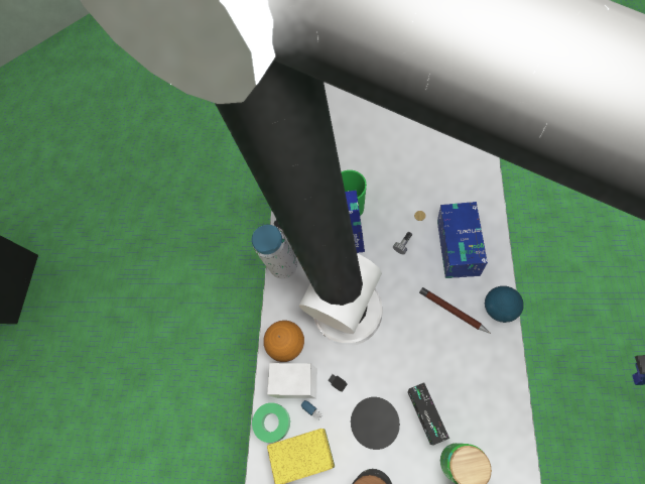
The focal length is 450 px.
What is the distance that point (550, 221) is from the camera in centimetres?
156.5

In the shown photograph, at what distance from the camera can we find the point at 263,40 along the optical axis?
206mm

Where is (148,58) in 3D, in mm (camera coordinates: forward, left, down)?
(249, 95, -100)

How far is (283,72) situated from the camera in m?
0.265

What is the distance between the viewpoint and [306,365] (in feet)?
2.622

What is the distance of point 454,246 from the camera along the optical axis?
0.843 metres

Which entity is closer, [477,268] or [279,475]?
[279,475]

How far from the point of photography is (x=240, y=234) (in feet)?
5.627

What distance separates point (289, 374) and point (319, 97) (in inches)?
23.23

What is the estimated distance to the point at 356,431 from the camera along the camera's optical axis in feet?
2.655

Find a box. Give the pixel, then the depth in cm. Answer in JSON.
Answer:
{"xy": [427, 413], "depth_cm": 74.3}

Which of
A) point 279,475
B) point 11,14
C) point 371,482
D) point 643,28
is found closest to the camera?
point 643,28

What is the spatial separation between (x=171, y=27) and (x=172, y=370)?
1504mm

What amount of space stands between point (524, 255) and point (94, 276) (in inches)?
61.77

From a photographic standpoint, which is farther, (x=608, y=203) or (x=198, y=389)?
(x=198, y=389)

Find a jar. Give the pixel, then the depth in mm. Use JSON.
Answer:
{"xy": [274, 251], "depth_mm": 821}

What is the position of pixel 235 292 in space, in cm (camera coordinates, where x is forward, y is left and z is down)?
(162.5, 31.2, 18.2)

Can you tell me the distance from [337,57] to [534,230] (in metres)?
1.535

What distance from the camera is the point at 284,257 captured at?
86.1cm
